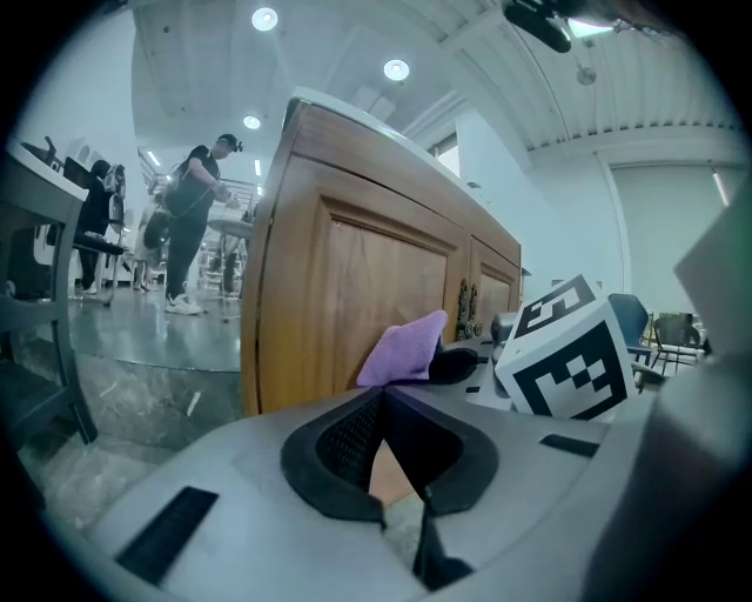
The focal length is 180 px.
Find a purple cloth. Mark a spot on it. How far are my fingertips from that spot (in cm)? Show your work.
Where the fingertips would meet: at (391, 383), depth ≈ 11.0 cm
Purple cloth: at (403, 352), depth ≈ 15.6 cm
Forward = object depth - fingertip depth = 15.6 - 11.0 = 4.6 cm
Right of the fingertips ≈ 1.3 cm
Down from the fingertips ≈ -0.8 cm
Straight-line distance = sqrt(forward^2 + right^2 + down^2) = sqrt(4.6^2 + 1.3^2 + (-0.8)^2) = 4.8 cm
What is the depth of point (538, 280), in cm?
173.2
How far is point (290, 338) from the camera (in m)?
0.14
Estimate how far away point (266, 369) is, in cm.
12.7
